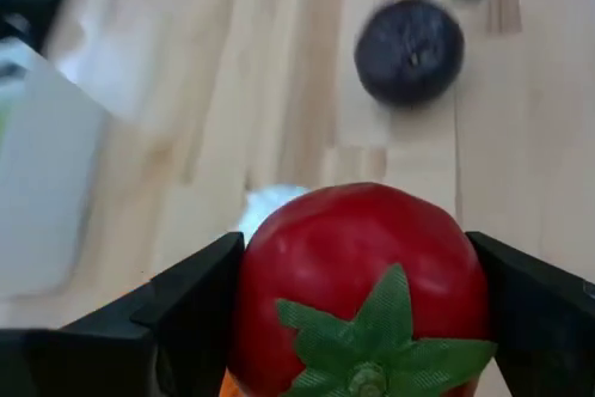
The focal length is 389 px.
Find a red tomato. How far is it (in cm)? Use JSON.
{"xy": [359, 284], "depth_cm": 7.5}
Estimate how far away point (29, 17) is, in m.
0.447
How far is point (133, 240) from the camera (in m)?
0.306
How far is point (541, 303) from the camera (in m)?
0.074
